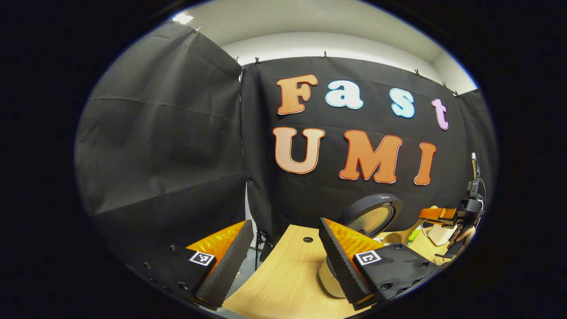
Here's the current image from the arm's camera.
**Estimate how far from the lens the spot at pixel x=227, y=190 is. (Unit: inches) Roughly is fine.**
31

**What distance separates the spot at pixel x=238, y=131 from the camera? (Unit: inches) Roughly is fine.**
37

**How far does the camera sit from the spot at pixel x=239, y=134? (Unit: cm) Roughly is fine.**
96

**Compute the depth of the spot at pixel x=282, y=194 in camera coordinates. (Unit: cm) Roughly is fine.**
97

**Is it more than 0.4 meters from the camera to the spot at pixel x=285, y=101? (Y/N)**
Y.

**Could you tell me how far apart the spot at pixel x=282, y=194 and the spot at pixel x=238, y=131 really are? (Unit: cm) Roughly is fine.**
59

